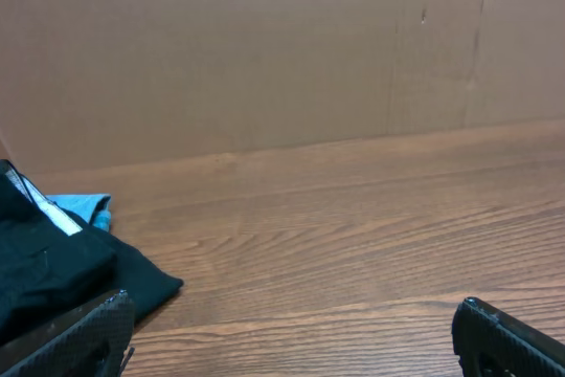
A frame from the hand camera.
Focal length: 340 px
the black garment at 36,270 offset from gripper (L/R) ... 20.5cm left
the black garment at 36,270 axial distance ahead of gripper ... 13.9cm
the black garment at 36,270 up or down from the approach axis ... down
